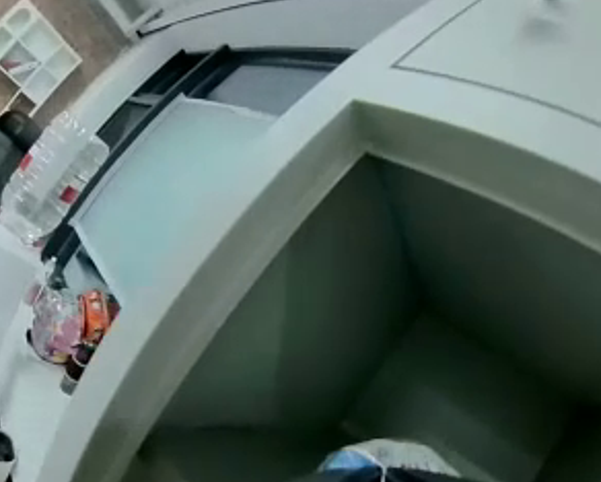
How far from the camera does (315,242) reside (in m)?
0.217

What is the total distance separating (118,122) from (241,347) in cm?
307.5

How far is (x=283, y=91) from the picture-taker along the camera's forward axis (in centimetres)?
180.7

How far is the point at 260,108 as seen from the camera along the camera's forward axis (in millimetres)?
1801

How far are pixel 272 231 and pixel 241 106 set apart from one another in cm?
198.3

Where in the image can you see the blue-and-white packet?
[379, 458]

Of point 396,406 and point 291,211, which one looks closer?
point 291,211

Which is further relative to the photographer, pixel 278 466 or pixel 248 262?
pixel 278 466

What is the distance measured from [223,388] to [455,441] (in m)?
0.357

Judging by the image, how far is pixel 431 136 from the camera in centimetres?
12.4

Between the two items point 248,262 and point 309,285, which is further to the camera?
point 309,285

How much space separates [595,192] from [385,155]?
0.311 ft

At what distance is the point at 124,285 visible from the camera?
1529mm

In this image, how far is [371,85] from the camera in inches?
5.82

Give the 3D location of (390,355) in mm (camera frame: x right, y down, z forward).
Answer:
(137, 179, 452)

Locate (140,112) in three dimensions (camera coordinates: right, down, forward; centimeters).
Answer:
(-135.9, -110.4, 263.0)

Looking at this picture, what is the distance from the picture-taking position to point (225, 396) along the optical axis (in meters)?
0.213

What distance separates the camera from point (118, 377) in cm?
12.2
